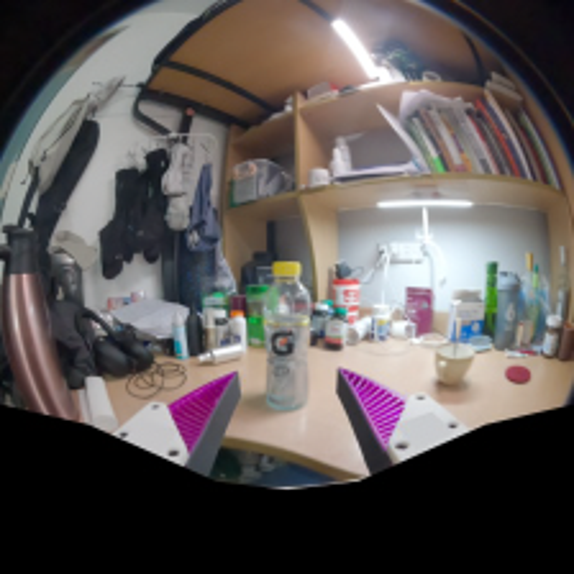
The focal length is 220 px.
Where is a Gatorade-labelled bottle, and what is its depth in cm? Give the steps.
Location: (288, 301)
Opposite edges: (267, 335), (308, 335)
Size in the image = 308 - 267 = 41 px
Real size ≈ 5.9 cm
Depth = focal length × real size / size in the image = 220 × 5.9 / 41 = 31.7 cm
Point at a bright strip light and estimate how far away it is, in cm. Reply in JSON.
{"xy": [408, 201], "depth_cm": 53.8}
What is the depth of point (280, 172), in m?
0.79
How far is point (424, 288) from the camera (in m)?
0.62
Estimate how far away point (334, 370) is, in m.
0.47
